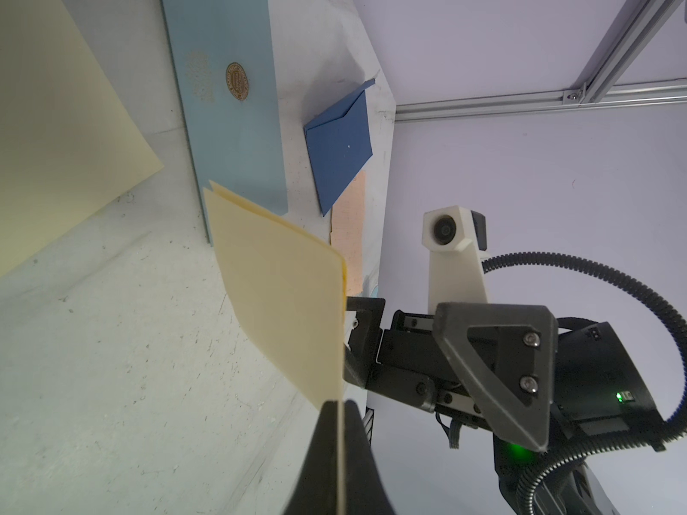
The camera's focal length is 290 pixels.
Given 40 cm, is the round seal @ <237, 82> nearer the camera than that?
a) No
b) Yes
b)
Given 100 cm, is the spot at <545, 68> nearer the camera than that?
a) No
b) Yes
b)
Given 8.7 cm, is the spot at <140, 436> nearer the camera than that?
a) No
b) Yes
a)
Given 3.2 cm, is the spot at <300, 482> nearer the camera than that?
a) No
b) Yes
a)
Given 32 cm, is the spot at <106, 174> nearer the camera than that?
a) No
b) Yes
b)
Given 8.5 cm, is the spot at <5, 412> nearer the camera than that?
a) No
b) Yes
a)
